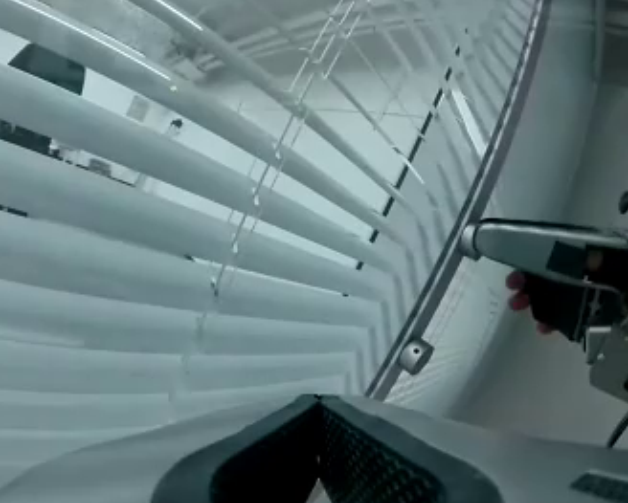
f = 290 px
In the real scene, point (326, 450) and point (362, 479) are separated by 2.2 cm, point to point.
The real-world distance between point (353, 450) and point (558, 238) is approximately 16.8 cm.
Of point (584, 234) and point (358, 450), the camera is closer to point (358, 450).
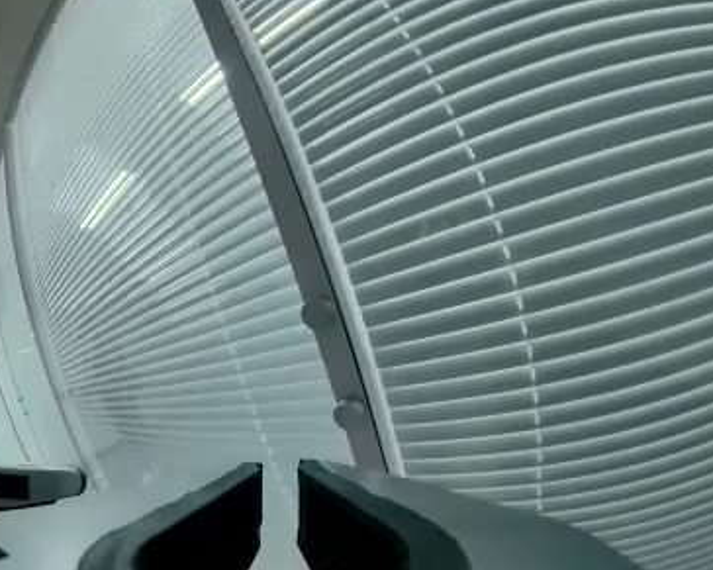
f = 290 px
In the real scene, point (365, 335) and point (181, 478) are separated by 53.6 cm, point to point.
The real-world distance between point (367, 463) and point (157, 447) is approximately 49.4 cm.
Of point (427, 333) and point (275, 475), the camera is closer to point (427, 333).
